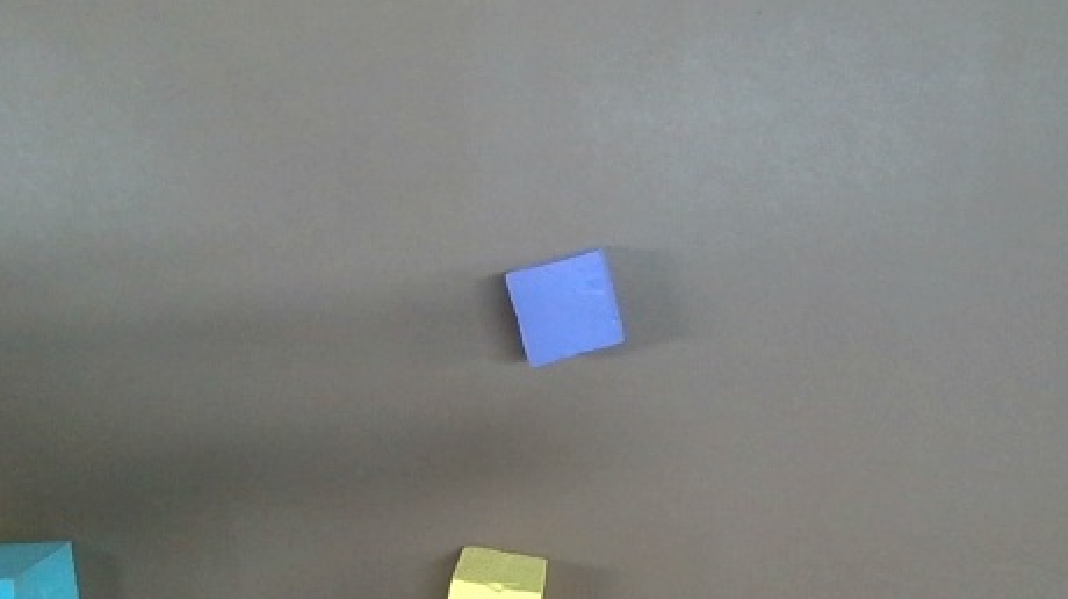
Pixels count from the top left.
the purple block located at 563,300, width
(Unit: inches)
2.3 in
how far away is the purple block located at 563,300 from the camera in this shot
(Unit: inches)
21.4 in
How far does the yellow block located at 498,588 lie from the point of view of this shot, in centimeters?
56.8 cm
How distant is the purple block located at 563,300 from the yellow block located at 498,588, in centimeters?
18.8 cm
